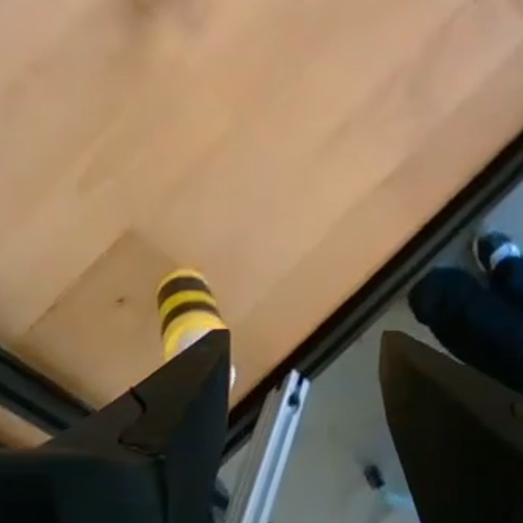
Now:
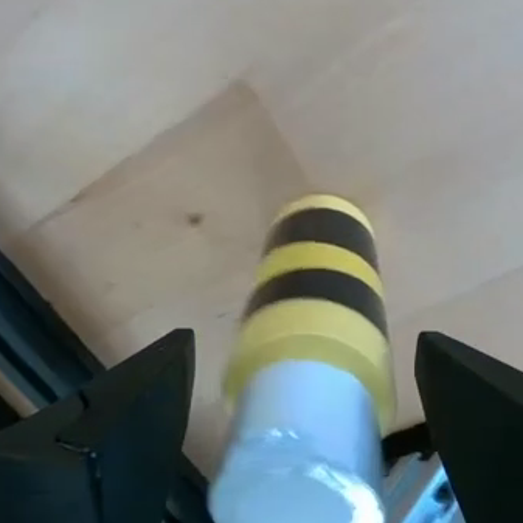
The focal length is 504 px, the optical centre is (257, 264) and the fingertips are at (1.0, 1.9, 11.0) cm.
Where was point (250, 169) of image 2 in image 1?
[144, 268]
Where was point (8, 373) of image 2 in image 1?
[34, 421]
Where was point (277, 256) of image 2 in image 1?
[165, 305]
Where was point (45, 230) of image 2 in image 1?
[35, 331]
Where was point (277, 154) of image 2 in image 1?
[155, 257]
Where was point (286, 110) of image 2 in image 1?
[155, 235]
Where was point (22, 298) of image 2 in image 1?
[28, 375]
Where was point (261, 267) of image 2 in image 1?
[160, 314]
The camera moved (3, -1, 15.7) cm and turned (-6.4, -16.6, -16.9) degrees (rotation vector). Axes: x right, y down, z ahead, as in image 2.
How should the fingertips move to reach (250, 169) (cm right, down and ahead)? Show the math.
Same point in image 1: (144, 268)
Lens distortion: small
Corrected for the turn = (144, 268) rotated by (6.4, 16.6, 16.9) degrees = (302, 201)
Disparity in x = 302 − 250 = 52 px
Pixels from centre = 302 − 257 = 45 px
Depth = (focal length × move right − pixels from centre × move ahead) ÷ disparity = (504 × 3 − 45 × 15.7) ÷ 52 = (1512 − 706.5) ÷ 52 = 805.5 ÷ 52 = 15.5 cm
Right of the camera = (x − centre x) × depth ÷ focal length = (250 − 257) × 15.5 ÷ 504 = -0.2 cm
Down from the camera = (y − centre y) × depth ÷ focal length = (169 − 264) × 15.5 ÷ 504 = -2.9 cm
From the fingertips = (right, down, depth) − fingertips = (-0.2, -2.9, 15.5) − (1.0, 1.9, 11.0) = (-1.2, -4.8, 4.5) cm
Between the fingers? no
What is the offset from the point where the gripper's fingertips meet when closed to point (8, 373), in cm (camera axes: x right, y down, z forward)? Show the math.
Same point in image 1: (34, 421)
Lens distortion: small
Corrected for the turn = (34, 421) rotated by (6.4, 16.6, 16.9) degrees = (170, 308)
Disparity in x = 170 − 8 = 162 px
Pixels from centre = 170 − 257 = -87 px
Depth = (focal length × move right − pixels from centre × move ahead) ÷ disparity = (504 × 3 − (-87) × 15.7) ÷ 162 = (1512 − (-1365.9)) ÷ 162 = 2877.9 ÷ 162 = 17.8 cm
Right of the camera = (x − centre x) × depth ÷ focal length = (8 − 257) × 17.8 ÷ 504 = -8.8 cm
Down from the camera = (y − centre y) × depth ÷ focal length = (373 − 264) × 17.8 ÷ 504 = 3.8 cm
From the fingertips = (right, down, depth) − fingertips = (-8.8, 3.8, 17.8) − (1.0, 1.9, 11.0) = (-9.8, 1.9, 6.8) cm
Between the fingers? no
